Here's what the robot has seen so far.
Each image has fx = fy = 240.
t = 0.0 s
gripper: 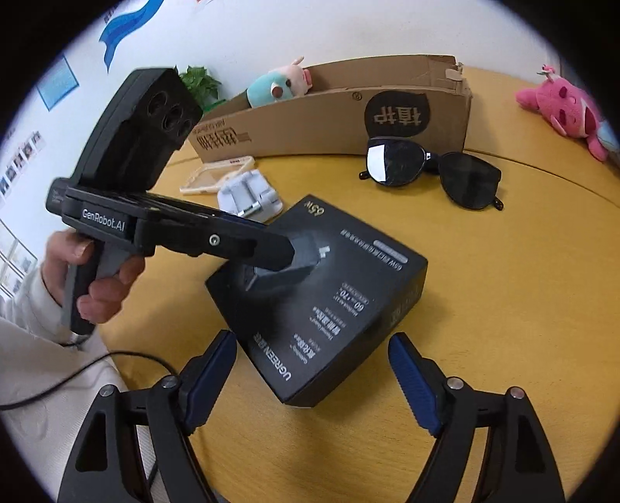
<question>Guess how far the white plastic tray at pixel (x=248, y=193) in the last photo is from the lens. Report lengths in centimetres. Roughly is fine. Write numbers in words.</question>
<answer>Twenty-four centimetres</answer>
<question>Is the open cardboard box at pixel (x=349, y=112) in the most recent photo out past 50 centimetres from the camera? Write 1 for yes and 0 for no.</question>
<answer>0</answer>
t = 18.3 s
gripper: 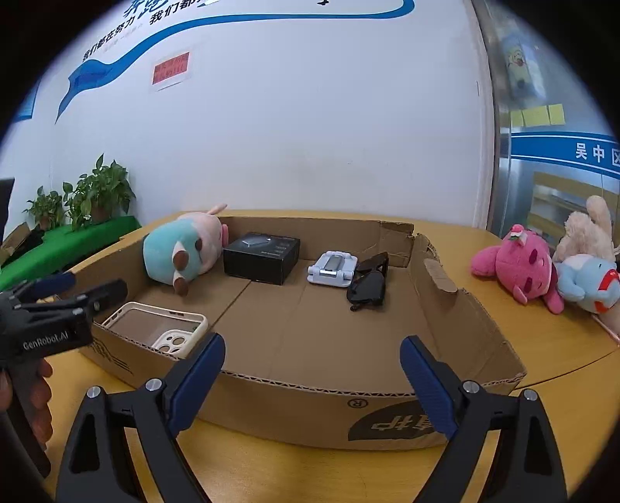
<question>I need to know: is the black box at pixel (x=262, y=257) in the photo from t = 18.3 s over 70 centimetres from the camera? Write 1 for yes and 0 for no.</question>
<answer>0</answer>
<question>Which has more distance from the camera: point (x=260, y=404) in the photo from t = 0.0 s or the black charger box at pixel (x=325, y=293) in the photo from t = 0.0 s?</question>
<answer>Point (x=260, y=404) in the photo from t = 0.0 s</answer>
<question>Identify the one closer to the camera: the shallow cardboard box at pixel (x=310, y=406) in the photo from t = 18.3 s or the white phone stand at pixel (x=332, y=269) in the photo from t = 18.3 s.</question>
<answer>The shallow cardboard box</answer>
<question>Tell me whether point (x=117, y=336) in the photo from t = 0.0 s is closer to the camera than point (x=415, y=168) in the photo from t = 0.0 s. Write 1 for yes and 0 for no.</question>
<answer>0</answer>
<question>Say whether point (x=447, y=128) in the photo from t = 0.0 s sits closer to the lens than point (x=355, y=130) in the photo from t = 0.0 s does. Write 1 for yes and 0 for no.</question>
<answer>1</answer>
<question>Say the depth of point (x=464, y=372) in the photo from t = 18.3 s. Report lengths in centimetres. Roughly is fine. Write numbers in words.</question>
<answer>Sixteen centimetres</answer>
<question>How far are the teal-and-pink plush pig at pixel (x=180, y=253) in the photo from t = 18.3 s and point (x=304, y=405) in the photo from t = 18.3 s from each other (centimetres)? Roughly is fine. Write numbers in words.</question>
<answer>Twenty-five centimetres</answer>
